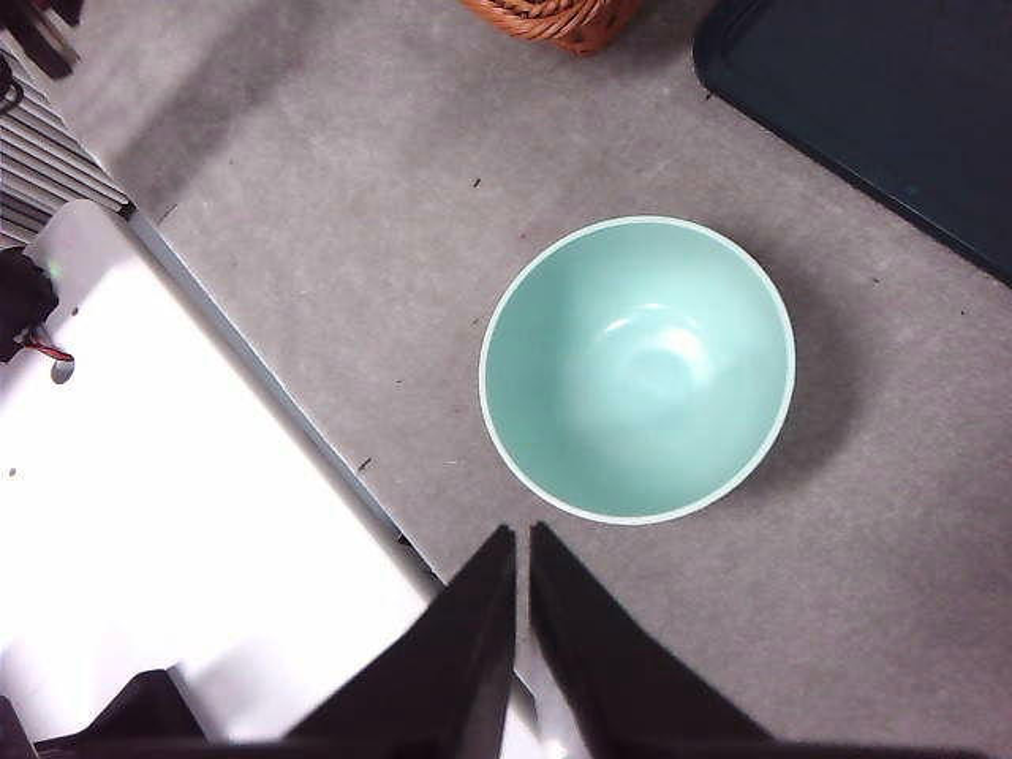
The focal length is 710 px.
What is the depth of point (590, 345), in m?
0.325
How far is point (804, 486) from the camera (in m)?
0.291
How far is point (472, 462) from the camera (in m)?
0.343
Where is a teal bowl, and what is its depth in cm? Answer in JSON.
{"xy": [638, 369], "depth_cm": 32.1}
